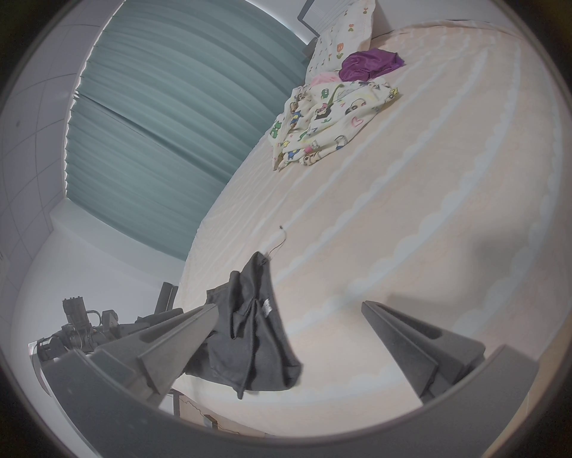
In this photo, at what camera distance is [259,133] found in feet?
4.564

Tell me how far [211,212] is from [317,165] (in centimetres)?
118.6

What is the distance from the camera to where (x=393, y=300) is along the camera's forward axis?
101 mm

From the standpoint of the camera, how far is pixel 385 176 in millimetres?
154

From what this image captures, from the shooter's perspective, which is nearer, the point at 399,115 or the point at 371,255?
the point at 371,255

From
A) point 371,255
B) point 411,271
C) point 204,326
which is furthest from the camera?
point 371,255

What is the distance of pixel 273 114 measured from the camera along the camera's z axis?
1.298m

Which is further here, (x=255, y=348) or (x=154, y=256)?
(x=154, y=256)

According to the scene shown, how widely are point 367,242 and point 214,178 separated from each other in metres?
1.802

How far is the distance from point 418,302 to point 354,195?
0.444ft

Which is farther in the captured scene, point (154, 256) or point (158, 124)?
point (154, 256)

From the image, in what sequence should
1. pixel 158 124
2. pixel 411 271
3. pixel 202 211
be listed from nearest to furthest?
1. pixel 411 271
2. pixel 158 124
3. pixel 202 211

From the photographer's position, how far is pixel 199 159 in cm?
142.8

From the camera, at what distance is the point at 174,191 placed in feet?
5.192

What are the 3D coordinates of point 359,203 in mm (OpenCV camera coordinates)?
(87, -29, 170)

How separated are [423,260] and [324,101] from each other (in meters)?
0.361

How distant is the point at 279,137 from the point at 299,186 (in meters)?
0.161

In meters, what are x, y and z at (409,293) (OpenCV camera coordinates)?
(0.094, 0.050, 0.093)

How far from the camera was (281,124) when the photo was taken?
1.141ft

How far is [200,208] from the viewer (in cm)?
180.9

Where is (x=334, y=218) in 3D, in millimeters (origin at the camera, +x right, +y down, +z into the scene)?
(62, -13, 190)

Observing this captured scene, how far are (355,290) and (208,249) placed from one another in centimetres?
68.7

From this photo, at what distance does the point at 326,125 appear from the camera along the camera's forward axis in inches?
9.78
